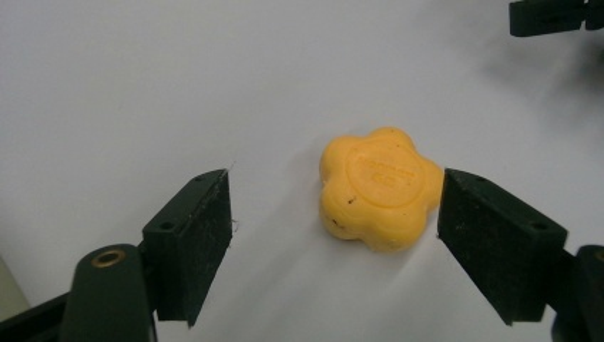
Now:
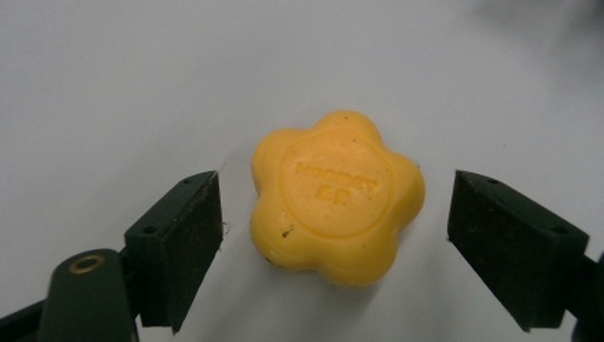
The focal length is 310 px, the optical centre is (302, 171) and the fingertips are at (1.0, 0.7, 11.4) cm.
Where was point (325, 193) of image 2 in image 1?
[378, 178]
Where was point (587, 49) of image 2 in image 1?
[571, 104]
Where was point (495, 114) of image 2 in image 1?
[498, 144]
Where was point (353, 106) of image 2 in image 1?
[394, 125]
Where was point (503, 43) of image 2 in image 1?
[506, 93]
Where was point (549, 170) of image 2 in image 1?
[539, 188]
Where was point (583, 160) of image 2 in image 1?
[567, 183]
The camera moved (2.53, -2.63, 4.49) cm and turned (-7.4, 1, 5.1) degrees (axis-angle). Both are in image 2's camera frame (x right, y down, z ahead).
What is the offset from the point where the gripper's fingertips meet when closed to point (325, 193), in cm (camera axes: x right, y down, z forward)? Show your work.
Same point in image 1: (378, 178)
Lens distortion: small
With the camera's turn undone = (378, 178) rotated by (7.4, -1, -5.1) degrees = (371, 131)
Disparity in y = 131 − 193 = -62 px
Pixels from centre = 131 − 171 = -40 px
Depth = (focal length × move down − pixels from centre × move ahead) / disparity = (310 × (-2.63) − (-40) × 4.49) / (-62) = (-815.3 − (-179.6)) / (-62) = -635.7 / (-62) = 10.3 cm
Right of the camera = (x − centre x) × depth / focal length = (325 − 302) × 10.3 / 310 = 0.8 cm
Down from the camera = (y − centre y) × depth / focal length = (193 − 171) × 10.3 / 310 = 0.7 cm
Offset = (right, down, depth) − fingertips = (0.8, 0.7, 10.3) − (1.0, 0.7, 11.4) = (-0.2, 0.0, -1.1) cm
If I closed now, would that point be between the fingertips? yes
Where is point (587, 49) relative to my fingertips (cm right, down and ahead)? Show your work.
Same point in image 1: (571, 104)
Lens distortion: small
With the camera's turn undone = (571, 104) rotated by (7.4, -1, -5.1) degrees = (564, 38)
Disparity in x = 564 − 587 = -23 px
Pixels from centre = 564 − 302 = 262 px
Depth = (focal length × move right − pixels from centre × move ahead) / disparity = (310 × 2.53 − 262 × 4.49) / (-23) = (784.3 − 1176.38) / (-23) = -392.08 / (-23) = 17.0 cm
Right of the camera = (x − centre x) × depth / focal length = (587 − 302) × 17.0 / 310 = 15.6 cm
Down from the camera = (y − centre y) × depth / focal length = (49 − 171) × 17.0 / 310 = -6.7 cm
Offset = (right, down, depth) − fingertips = (15.6, -6.7, 17.0) − (1.0, 0.7, 11.4) = (14.6, -7.4, 5.6) cm
If I closed now, would that point be between the fingertips? no
